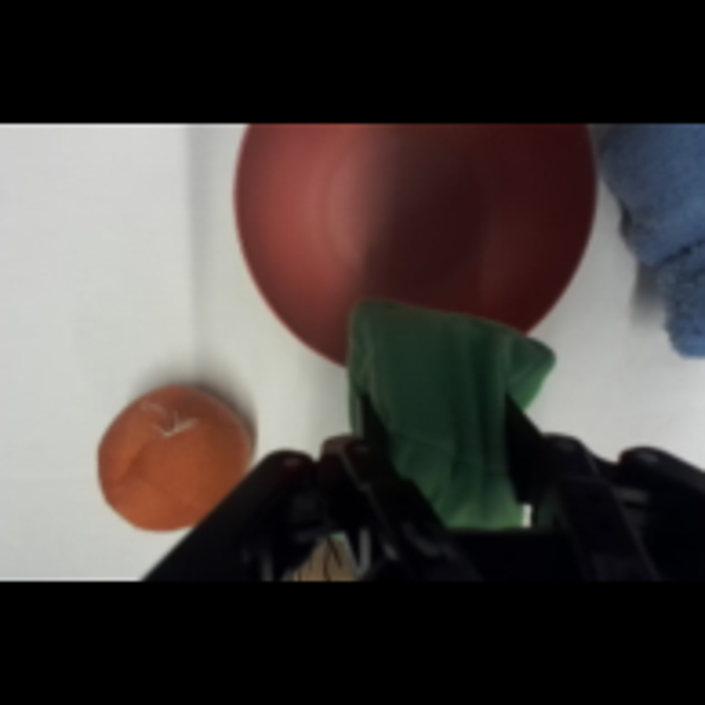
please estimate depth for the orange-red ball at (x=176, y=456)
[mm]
Maybe 260 millimeters.
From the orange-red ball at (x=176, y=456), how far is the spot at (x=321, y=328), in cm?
Roughly 11.4 centimeters.
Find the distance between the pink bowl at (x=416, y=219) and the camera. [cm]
27.1 centimeters or so.
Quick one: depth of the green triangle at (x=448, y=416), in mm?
139 millimeters or so.
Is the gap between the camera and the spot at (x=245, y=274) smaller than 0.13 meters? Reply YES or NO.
NO
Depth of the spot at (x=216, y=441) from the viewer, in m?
It's 0.273 meters away.
